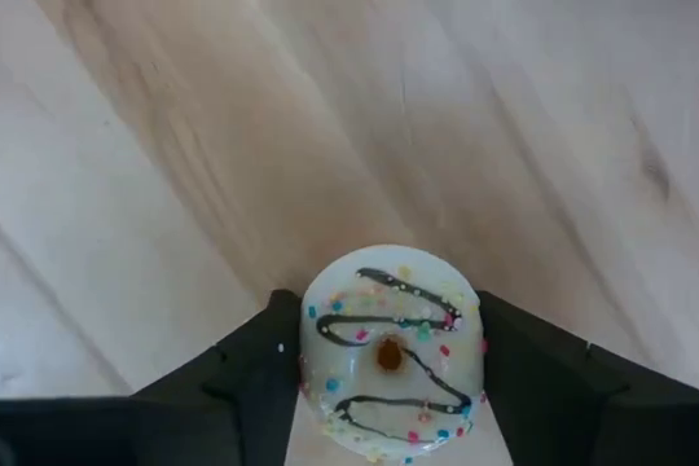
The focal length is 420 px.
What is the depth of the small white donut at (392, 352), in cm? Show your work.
Real size ≈ 3.7 cm
Edge pixels: (302, 352), (482, 352)
Size in the image = 482 - 302 = 180 px
Depth = focal length × real size / size in the image = 420 × 3.7 / 180 = 8.6 cm
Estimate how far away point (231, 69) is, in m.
0.087
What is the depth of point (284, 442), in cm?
8.7
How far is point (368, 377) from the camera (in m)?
0.085
